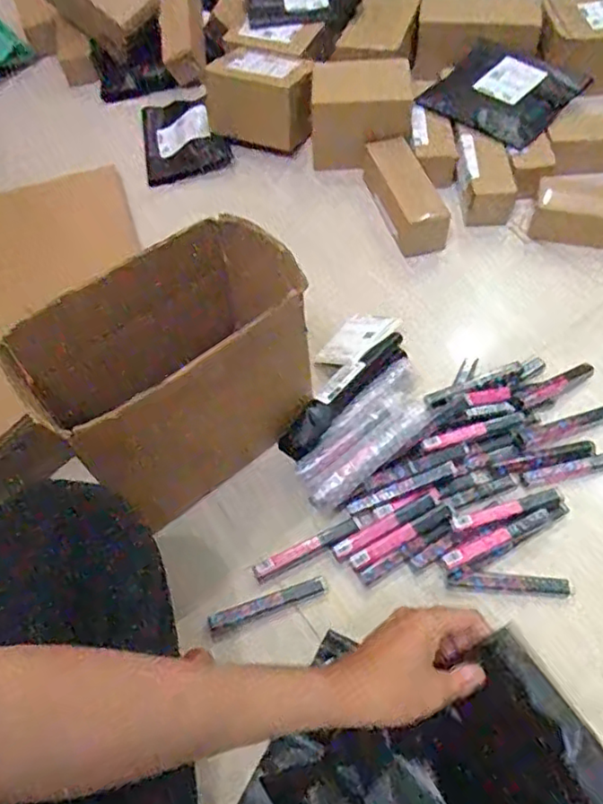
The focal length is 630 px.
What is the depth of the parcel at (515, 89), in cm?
98.7
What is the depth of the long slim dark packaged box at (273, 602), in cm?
64.9
